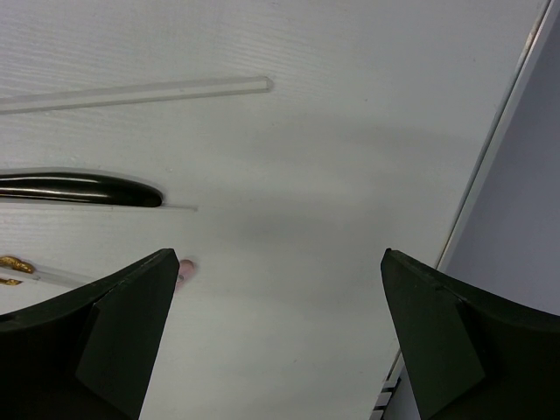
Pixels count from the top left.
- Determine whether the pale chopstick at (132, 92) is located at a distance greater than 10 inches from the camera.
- nope
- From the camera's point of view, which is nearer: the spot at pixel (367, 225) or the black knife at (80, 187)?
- the black knife at (80, 187)
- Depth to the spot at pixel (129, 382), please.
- 4.1 inches
